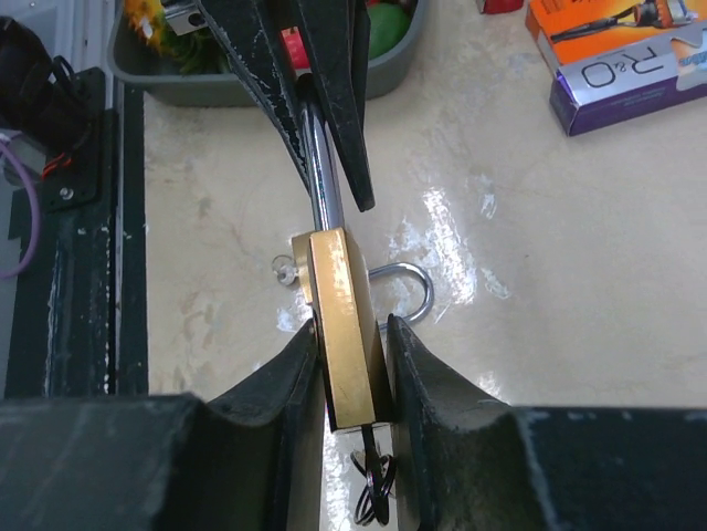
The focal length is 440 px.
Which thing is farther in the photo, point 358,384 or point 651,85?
point 651,85

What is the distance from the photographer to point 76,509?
0.097 ft

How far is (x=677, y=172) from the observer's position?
365mm

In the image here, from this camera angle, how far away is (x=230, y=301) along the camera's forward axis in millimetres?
412

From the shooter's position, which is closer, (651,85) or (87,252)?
(651,85)

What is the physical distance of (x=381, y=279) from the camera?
1.276 ft

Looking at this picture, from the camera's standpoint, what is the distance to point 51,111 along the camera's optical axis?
460 mm

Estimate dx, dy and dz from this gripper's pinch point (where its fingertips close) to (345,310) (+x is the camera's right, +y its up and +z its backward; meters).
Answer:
(-0.002, 0.009, 0.053)

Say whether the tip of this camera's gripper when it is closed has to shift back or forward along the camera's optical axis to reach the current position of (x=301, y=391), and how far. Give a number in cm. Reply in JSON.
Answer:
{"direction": "back", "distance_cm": 6.3}

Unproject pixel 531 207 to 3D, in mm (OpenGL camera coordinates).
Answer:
(149, 57, -382)

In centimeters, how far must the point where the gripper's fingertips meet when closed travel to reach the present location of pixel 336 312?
5.3

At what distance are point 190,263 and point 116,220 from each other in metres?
0.12

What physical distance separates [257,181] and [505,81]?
270 millimetres

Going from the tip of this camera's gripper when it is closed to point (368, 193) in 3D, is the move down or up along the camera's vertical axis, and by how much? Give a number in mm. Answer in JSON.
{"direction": "up", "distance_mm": 44}

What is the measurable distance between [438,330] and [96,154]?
0.43m

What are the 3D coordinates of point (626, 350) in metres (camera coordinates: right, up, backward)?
(0.202, -0.059, -0.329)

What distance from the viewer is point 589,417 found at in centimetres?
3.3

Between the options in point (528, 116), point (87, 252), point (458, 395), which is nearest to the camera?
point (458, 395)

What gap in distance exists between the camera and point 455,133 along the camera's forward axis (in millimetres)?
422

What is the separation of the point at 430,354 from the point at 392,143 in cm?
36.0

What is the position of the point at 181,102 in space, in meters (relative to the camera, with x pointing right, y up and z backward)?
(-0.205, 0.193, -0.490)

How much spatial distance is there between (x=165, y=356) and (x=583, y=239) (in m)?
0.39

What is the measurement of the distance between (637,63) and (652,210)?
0.406ft

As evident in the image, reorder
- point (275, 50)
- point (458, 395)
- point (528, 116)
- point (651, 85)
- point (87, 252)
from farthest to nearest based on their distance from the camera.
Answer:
point (87, 252) > point (528, 116) > point (651, 85) > point (275, 50) > point (458, 395)

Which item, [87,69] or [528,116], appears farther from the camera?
[87,69]

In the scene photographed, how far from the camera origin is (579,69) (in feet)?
1.22

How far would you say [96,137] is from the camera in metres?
0.51
